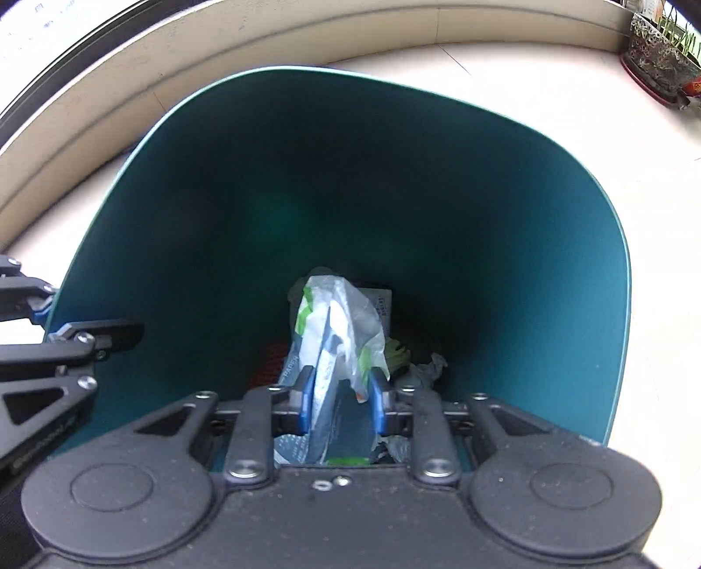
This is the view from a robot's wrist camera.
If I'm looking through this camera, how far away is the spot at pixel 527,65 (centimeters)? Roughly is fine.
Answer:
59 cm
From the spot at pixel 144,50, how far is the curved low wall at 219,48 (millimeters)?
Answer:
166 mm
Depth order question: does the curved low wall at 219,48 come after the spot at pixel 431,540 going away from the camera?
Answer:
yes
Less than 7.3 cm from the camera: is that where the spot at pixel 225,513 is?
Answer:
yes
